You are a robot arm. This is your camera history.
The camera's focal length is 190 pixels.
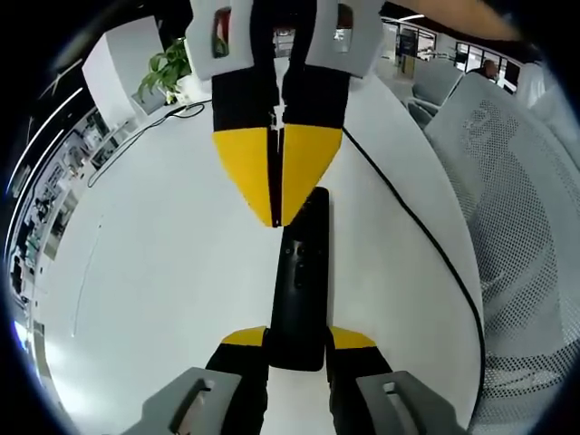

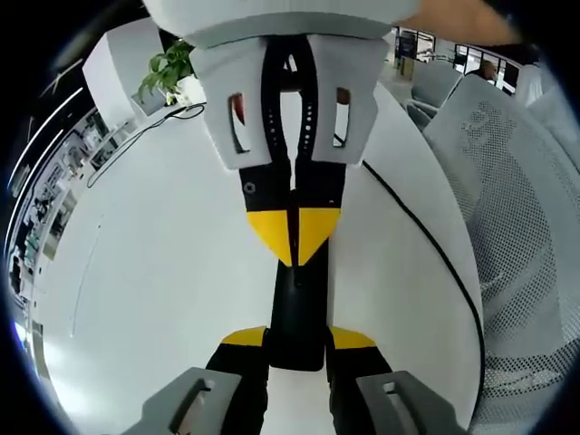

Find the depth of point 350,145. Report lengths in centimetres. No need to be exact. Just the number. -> 8
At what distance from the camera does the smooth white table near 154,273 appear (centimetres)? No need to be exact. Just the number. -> 17
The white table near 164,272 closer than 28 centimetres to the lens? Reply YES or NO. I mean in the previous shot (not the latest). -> YES.
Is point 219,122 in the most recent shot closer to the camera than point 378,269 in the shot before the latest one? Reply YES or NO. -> YES.
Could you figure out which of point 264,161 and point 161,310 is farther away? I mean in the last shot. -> point 161,310
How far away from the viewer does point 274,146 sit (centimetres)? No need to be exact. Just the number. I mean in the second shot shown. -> 8
